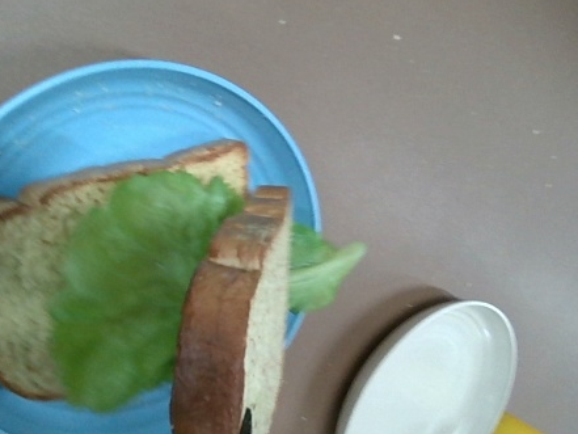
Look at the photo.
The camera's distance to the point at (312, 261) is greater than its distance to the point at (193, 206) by 4.3 cm.
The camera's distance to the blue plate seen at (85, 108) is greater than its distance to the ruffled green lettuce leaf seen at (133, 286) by 3.3 cm.
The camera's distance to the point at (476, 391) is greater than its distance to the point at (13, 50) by 26.8 cm.
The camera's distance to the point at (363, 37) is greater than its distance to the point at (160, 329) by 13.0 cm.
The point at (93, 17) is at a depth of 22.3 cm.
